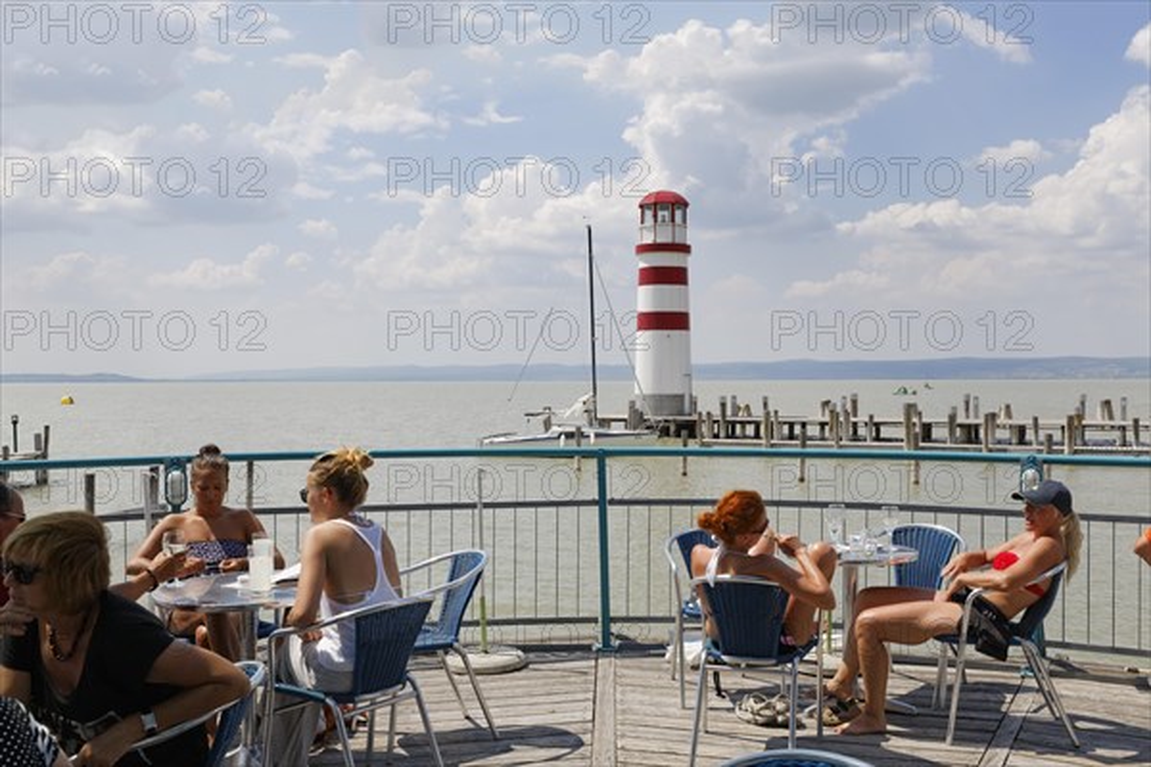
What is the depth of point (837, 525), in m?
6.152
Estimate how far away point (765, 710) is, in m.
5.773
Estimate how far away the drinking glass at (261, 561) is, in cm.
481.6
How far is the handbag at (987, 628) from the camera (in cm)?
554.3
